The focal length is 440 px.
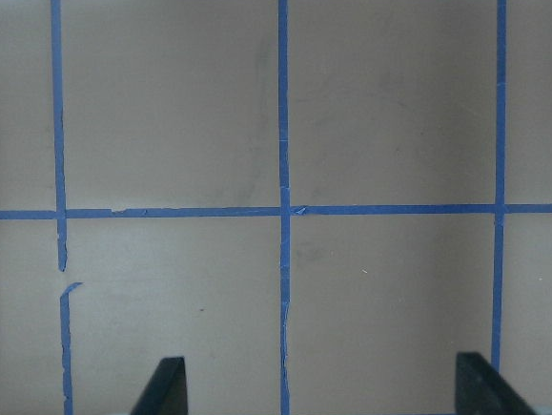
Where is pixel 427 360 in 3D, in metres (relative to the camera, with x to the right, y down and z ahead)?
(0.169, 0.170, 0.491)

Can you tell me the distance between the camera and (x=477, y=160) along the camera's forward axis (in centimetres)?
48.0

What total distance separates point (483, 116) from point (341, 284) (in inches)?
9.46

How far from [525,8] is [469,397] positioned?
1.581 ft

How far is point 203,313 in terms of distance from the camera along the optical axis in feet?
1.611

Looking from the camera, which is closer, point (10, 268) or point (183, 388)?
point (183, 388)

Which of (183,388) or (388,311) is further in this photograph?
(388,311)

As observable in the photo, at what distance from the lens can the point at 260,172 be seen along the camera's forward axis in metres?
0.483

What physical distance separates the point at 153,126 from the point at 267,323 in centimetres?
24.9

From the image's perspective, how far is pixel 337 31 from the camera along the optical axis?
0.474 metres

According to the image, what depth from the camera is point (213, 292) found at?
1.607 ft

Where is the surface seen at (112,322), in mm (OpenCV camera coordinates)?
(-180, 127, 492)

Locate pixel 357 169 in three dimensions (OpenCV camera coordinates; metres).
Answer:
(0.088, -0.042, 0.482)

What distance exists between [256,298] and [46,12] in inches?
15.04

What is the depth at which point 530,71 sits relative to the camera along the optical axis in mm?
474

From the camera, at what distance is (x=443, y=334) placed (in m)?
0.490

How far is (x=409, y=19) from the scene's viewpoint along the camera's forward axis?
47.2 cm

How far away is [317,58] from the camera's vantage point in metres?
0.475

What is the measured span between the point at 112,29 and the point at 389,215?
360mm

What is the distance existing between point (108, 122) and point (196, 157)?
10.3 cm
